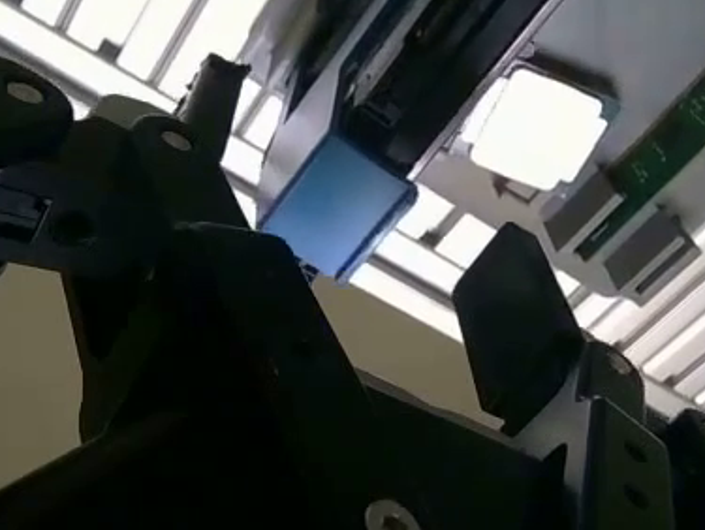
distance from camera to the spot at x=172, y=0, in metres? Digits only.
0.281

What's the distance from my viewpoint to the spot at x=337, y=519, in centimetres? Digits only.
6.5

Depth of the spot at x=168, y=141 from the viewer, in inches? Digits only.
4.3

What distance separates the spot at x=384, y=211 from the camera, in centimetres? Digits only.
14.4

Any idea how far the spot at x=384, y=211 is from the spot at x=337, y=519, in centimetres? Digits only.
8.5

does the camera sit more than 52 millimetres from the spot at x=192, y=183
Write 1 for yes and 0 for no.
1

